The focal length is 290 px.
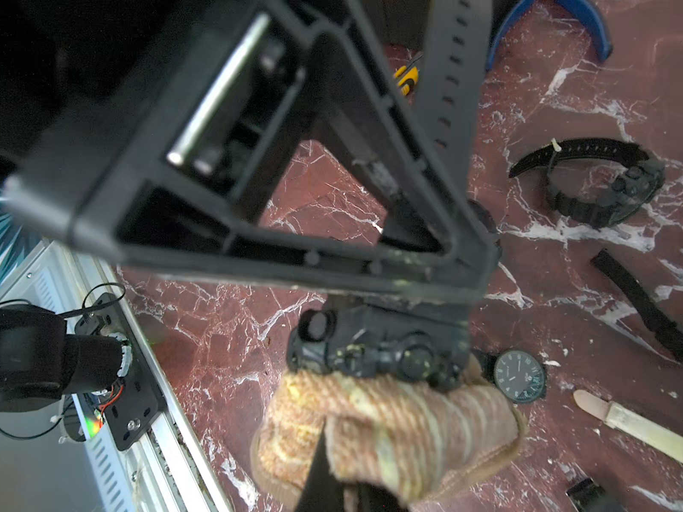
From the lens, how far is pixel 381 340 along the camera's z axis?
0.235 feet

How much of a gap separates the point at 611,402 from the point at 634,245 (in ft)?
0.41

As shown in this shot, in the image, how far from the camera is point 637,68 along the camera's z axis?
28.1 centimetres

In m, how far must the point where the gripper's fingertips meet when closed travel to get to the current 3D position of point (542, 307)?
0.24

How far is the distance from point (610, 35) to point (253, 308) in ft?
1.60

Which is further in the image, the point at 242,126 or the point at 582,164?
the point at 582,164

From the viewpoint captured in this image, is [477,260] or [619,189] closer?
[477,260]

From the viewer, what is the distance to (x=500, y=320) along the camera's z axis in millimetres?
263

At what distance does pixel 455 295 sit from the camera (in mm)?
70

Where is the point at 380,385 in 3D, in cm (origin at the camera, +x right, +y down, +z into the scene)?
(1.0, 3.0, 7.2)

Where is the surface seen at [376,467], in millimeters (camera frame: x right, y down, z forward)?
(8, 43, 63)

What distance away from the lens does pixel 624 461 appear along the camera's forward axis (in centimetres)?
21.2

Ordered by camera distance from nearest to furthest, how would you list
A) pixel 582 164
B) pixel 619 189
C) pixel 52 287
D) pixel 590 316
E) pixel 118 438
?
pixel 619 189
pixel 590 316
pixel 582 164
pixel 118 438
pixel 52 287

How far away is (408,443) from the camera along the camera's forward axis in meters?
0.07

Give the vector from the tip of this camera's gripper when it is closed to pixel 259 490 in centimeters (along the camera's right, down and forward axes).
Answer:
(-8.5, 17.0, 19.8)

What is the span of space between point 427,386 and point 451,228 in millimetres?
38

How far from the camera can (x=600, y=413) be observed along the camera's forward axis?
8.62 inches

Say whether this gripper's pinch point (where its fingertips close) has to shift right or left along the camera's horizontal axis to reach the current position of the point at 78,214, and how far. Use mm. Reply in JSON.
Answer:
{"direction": "left", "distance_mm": 39}

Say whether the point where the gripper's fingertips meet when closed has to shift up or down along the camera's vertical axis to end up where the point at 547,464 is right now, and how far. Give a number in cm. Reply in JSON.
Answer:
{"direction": "down", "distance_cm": 10.5}

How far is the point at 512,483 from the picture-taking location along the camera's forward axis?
230 mm

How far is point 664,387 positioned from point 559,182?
17.5 cm

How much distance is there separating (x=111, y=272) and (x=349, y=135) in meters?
0.53

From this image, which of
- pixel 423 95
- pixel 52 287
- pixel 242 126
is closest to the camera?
pixel 242 126

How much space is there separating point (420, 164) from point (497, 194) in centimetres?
27.1

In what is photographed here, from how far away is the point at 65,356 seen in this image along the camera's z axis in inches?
12.16

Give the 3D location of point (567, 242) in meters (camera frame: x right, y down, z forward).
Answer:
(0.210, -0.011, 0.261)
